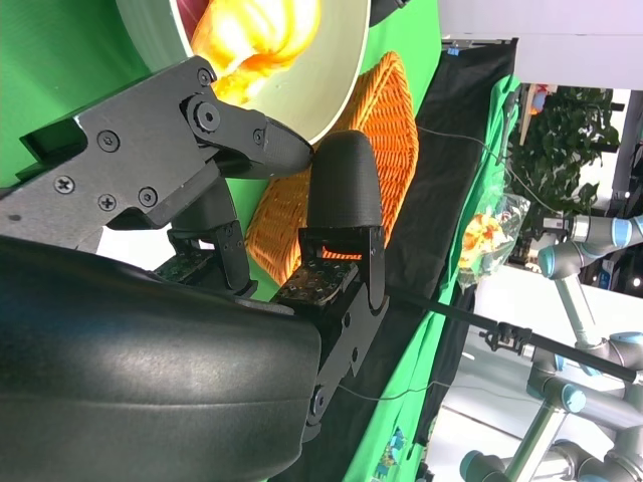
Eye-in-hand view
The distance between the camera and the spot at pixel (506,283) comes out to 1.942 metres.
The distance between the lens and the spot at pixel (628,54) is 2.202 metres.
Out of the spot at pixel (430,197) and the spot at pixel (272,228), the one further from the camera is the spot at pixel (430,197).
